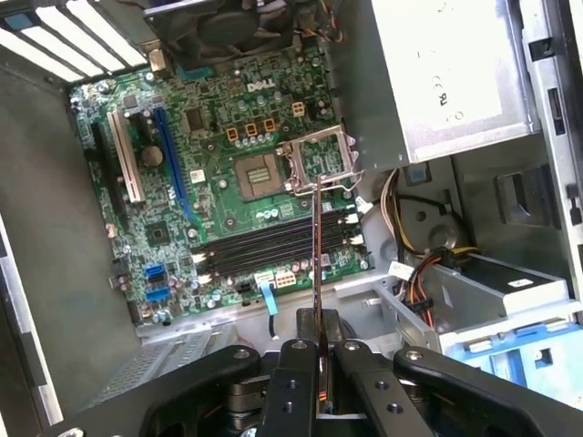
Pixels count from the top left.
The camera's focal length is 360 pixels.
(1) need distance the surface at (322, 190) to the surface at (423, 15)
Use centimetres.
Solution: 16.9
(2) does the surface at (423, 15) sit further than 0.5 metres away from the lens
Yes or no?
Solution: no
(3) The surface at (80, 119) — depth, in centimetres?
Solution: 34.2
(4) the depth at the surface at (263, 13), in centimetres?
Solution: 24.0
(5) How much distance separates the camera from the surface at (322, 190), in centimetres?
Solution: 34.2
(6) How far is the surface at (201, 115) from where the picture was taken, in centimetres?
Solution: 34.5
